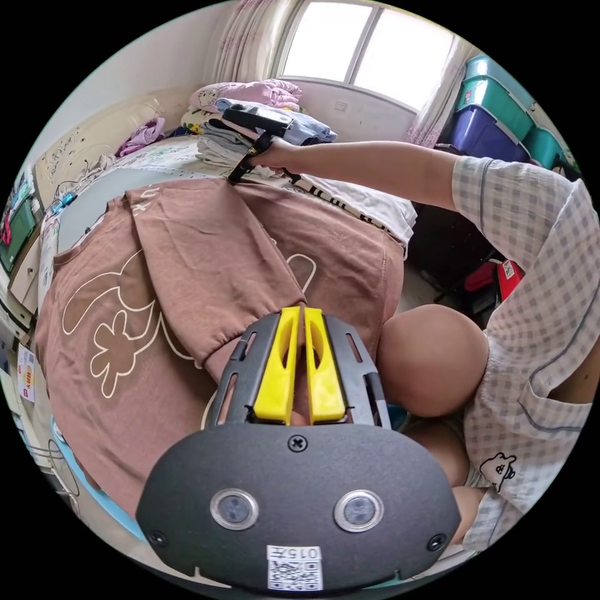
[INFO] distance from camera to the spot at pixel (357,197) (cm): 47.1
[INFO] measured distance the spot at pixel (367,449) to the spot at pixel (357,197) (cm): 59.4
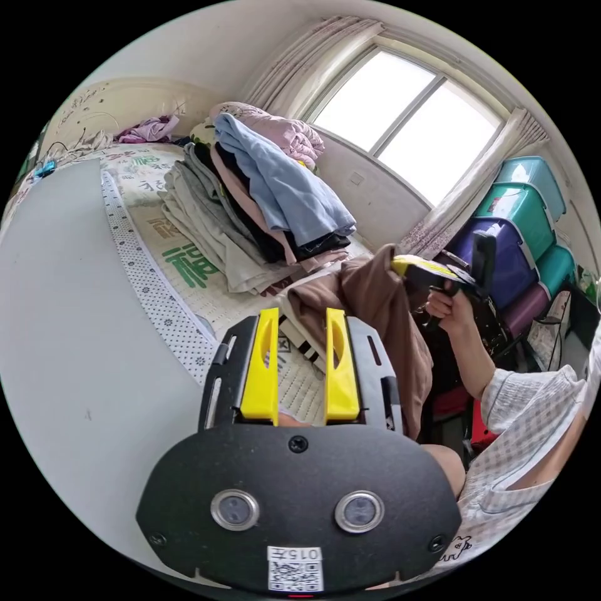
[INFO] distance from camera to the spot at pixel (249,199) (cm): 31.6
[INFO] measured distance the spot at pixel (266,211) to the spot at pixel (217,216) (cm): 11.3
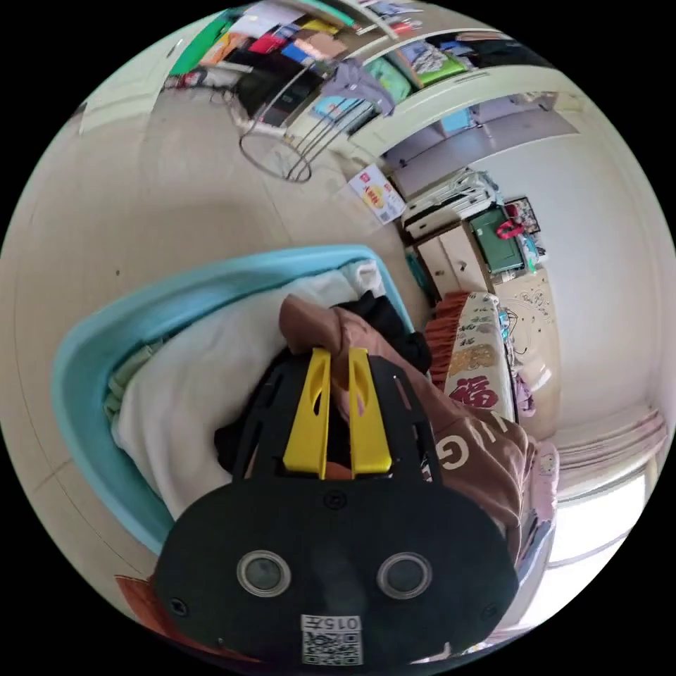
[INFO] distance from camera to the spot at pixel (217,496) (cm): 4.3
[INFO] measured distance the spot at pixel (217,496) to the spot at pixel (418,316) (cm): 146.6
